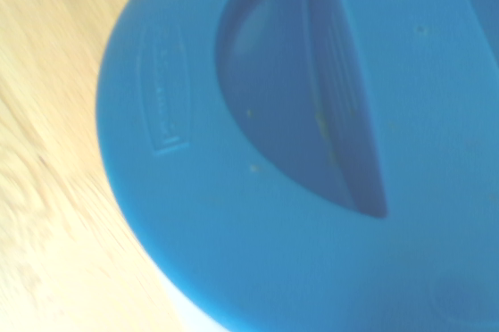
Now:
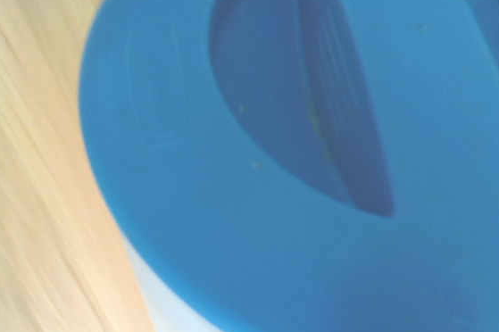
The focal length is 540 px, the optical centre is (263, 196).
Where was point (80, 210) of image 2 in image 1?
[2, 7]
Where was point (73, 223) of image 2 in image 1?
out of view
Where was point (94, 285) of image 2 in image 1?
[36, 121]
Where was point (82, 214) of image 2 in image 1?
[5, 14]
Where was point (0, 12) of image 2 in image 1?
out of view
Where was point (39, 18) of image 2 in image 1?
out of view
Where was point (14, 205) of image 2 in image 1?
out of view
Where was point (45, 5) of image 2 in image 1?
out of view
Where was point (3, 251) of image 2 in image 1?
out of view
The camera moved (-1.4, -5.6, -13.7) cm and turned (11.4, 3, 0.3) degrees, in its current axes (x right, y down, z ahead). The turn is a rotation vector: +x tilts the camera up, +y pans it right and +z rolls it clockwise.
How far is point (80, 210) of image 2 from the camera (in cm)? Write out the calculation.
In image 1: (2, 7)
Lens distortion: small
Corrected for the turn = (2, 7) rotated by (-11.4, -3, -0.3) degrees = (-21, 119)
Parallax in x = -21 − 80 = -101 px
Pixels from centre = -21 − 263 = -284 px
Depth = (focal length × move right − pixels from centre × move ahead) / parallax = (540 × (-1.4) − (-284) × (-13.7)) / (-101) = (-756 − 3890.8) / (-101) = -4646.8 / (-101) = 46.0 cm
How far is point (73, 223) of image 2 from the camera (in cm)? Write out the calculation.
In image 1: out of view, so can't triangulate
Depth ≈ 46.1 cm
